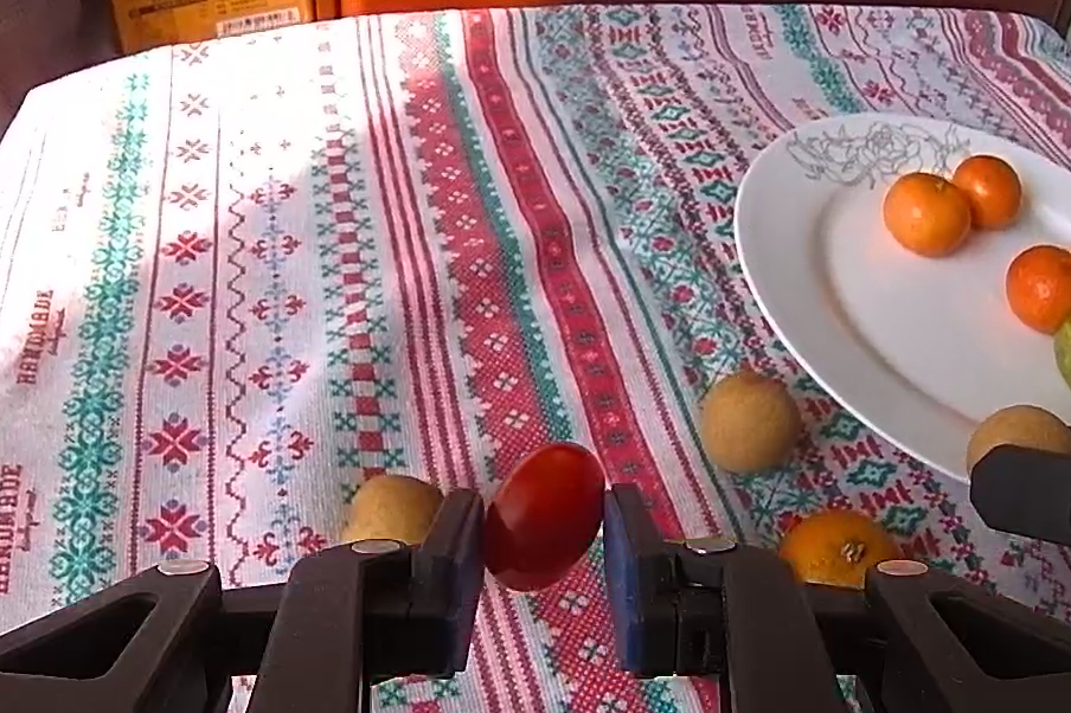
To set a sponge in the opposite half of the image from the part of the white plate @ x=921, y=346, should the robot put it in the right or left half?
left

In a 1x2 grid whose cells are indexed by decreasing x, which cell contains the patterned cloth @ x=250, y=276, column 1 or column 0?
column 1

